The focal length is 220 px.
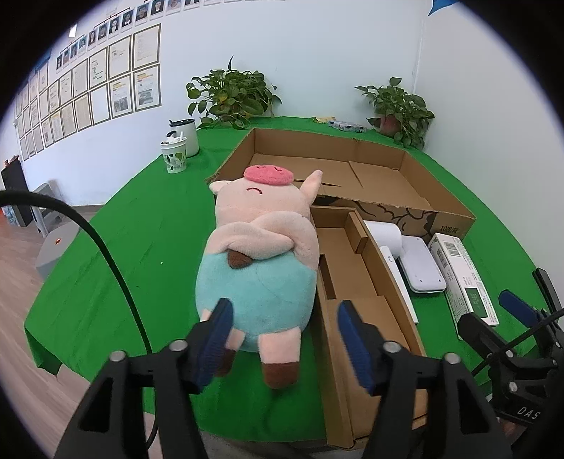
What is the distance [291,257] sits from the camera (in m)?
0.147

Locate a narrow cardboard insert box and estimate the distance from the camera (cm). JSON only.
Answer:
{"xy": [357, 282], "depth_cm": 20.4}

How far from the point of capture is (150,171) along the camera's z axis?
1.564 feet

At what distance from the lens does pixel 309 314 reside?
14.1 cm

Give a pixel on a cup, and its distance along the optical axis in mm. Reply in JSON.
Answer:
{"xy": [176, 154], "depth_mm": 434}

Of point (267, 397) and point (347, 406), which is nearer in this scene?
point (347, 406)

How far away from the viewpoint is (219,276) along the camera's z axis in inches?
5.16

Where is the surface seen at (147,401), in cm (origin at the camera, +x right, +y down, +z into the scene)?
(-11.7, 14.3, 11.6)

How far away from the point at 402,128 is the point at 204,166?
931 mm

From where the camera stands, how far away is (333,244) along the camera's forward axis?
0.246 metres

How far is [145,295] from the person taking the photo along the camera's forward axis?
0.204 meters

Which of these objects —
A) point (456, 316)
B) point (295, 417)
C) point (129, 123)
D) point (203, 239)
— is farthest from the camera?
point (129, 123)

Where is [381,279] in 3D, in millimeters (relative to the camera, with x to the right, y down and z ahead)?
(95, 47, 190)

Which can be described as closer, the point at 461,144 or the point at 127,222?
the point at 127,222

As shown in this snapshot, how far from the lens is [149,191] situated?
1.282 ft

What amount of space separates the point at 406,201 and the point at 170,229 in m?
0.442

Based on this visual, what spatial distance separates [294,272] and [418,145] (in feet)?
3.663

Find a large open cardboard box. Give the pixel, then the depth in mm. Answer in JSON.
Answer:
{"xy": [354, 176], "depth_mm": 469}

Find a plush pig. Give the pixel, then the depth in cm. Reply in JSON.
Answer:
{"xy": [260, 254], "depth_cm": 13.7}

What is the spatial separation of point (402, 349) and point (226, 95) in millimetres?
1027

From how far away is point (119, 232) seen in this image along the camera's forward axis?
0.932ft
